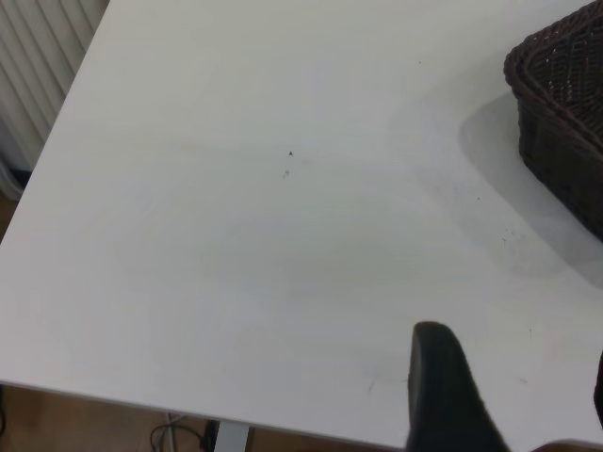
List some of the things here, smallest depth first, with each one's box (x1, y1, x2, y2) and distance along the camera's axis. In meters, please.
- dark brown wicker basket: [504, 0, 603, 240], 0.498 m
- white radiator: [0, 0, 108, 170], 0.777 m

